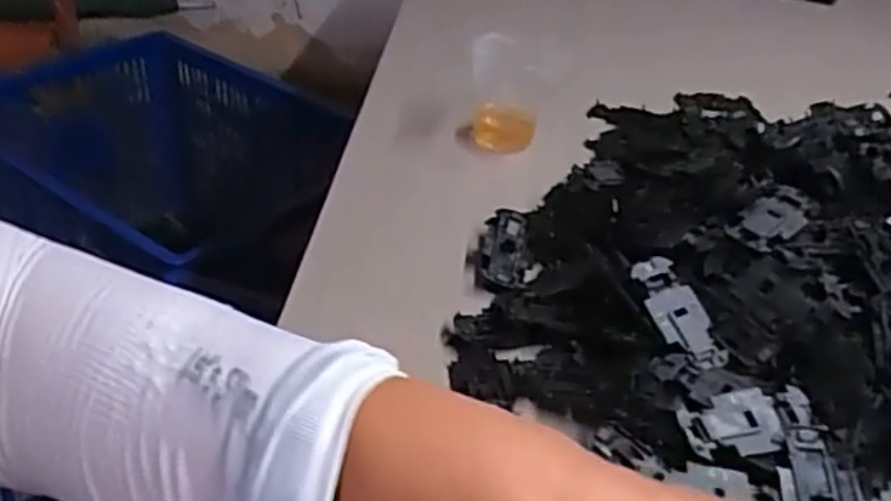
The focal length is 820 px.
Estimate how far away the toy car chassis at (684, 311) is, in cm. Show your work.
Opposite edges: (646, 260), (709, 367)
Actual size ≈ 6.5 cm
Size in the image = √((709 - 646)² + (367 - 260)²) = 124 px
Distance from the camera = focal length × actual size / size in the image = 820 × 6.5 / 124 = 43.0 cm
